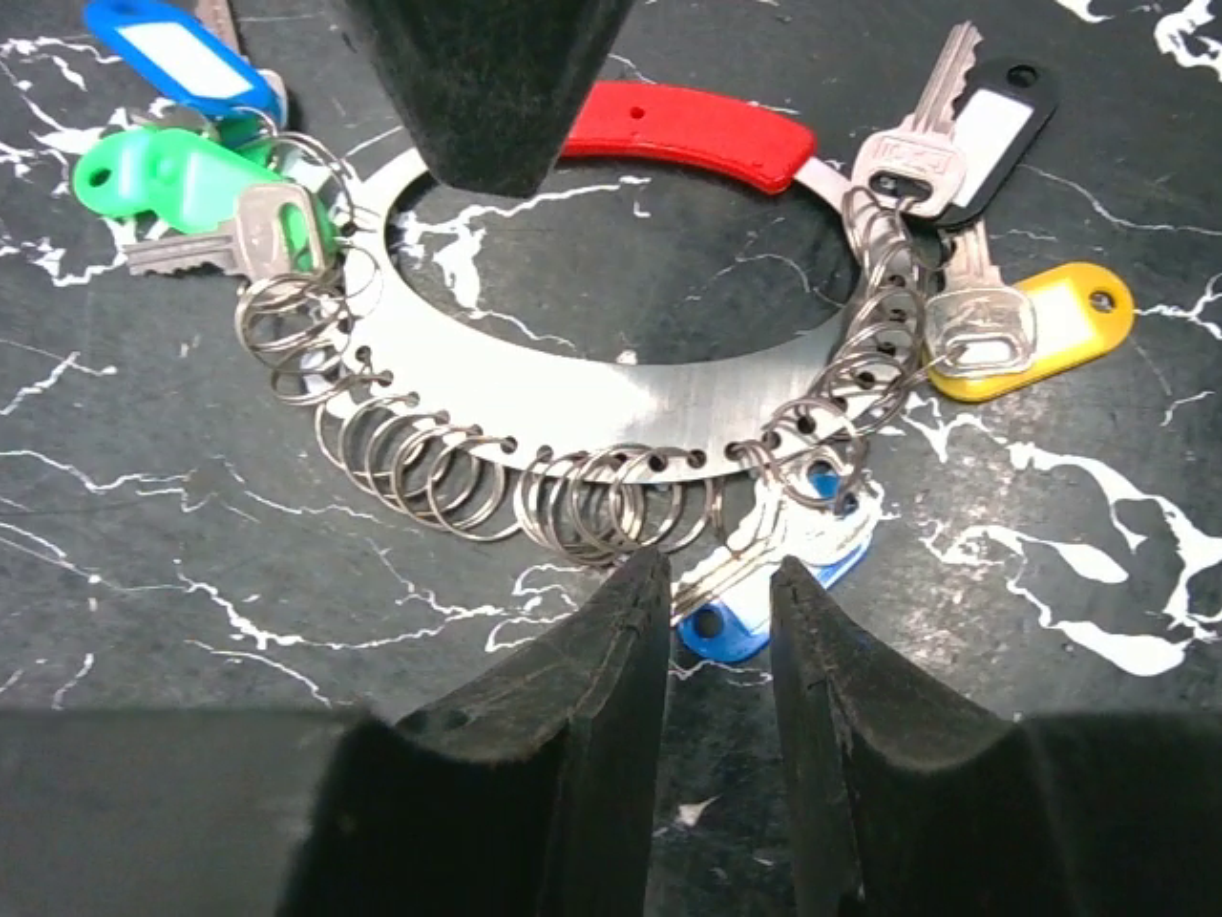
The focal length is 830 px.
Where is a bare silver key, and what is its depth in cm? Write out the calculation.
Position in the image: (978, 314)
Edge pixels: (930, 298), (1028, 298)
Size in pixels = 1028 - 930 = 98 px
Actual size ~ 2.1 cm
Depth = focal length * actual size / size in pixels = 830 * 2.1 / 98 = 17.8 cm
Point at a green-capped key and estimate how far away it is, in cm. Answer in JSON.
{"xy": [151, 170], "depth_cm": 18.5}
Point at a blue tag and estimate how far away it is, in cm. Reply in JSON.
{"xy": [218, 94], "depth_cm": 18.4}
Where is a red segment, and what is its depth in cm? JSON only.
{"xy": [680, 125], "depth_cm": 18.8}
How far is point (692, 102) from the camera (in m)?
0.189
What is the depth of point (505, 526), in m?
0.180
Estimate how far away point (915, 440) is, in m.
0.181
